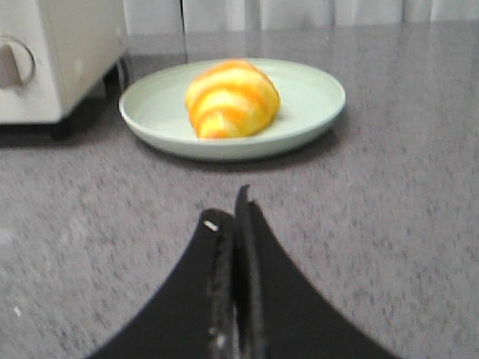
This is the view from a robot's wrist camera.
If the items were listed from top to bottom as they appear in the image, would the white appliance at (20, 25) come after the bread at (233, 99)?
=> no
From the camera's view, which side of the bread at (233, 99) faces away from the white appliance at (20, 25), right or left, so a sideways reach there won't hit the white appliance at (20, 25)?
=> right
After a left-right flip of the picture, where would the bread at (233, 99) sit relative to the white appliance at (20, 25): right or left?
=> left
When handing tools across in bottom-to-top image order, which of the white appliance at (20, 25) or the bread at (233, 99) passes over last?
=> the white appliance
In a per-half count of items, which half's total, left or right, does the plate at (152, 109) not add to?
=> right
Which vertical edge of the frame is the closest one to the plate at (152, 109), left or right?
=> left
